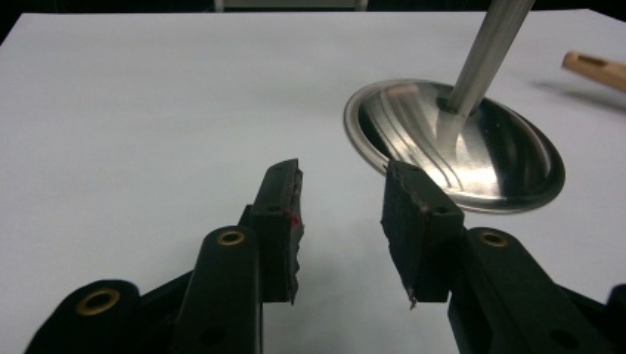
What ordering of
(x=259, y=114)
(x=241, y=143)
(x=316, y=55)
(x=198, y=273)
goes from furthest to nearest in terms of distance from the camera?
(x=316, y=55) → (x=259, y=114) → (x=241, y=143) → (x=198, y=273)

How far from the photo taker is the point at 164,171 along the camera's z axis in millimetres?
171

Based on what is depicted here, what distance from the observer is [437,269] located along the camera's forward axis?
0.076 m

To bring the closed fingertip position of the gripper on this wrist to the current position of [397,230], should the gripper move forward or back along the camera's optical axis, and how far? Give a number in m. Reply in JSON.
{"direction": "back", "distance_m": 0.021}

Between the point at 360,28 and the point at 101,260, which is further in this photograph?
the point at 360,28

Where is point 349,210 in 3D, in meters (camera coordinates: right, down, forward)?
(0.018, 0.017, 0.164)

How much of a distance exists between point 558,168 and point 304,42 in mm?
239

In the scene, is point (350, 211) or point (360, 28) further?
point (360, 28)

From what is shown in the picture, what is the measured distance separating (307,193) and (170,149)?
0.084 metres

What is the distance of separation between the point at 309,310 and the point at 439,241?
70 mm

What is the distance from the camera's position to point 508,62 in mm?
336

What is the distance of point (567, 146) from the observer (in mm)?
229

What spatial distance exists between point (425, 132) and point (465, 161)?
3.2cm

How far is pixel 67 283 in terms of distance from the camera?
0.123 metres

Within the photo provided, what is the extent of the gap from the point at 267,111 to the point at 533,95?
0.238m

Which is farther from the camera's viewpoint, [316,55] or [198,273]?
[316,55]

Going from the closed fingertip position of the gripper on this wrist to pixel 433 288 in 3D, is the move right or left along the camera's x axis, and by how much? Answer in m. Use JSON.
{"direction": "right", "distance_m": 0.020}

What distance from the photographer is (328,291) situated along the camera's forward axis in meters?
0.131

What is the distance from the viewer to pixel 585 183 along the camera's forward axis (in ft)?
0.655

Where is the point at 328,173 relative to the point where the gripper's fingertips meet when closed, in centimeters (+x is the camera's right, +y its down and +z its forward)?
(-0.1, -0.4, 7.2)

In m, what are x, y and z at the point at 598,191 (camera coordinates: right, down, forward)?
(0.175, 0.008, 0.195)

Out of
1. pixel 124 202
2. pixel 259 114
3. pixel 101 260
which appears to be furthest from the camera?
pixel 259 114

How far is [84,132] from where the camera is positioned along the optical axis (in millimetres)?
187

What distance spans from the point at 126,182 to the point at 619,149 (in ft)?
1.072

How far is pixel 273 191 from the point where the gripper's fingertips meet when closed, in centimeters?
3.4

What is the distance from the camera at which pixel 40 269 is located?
12.5 centimetres

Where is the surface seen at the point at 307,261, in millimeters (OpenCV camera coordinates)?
(-2, 37, 140)
